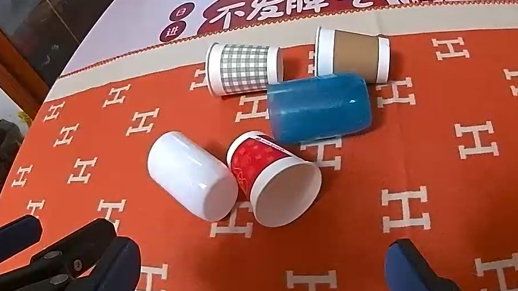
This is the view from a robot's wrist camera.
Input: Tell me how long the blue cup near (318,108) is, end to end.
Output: 10.5 centimetres
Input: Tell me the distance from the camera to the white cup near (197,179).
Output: 33.4 centimetres
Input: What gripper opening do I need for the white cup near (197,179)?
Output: 5.9 centimetres
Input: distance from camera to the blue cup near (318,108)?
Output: 35.1 centimetres
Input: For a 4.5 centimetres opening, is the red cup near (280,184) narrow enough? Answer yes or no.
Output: No
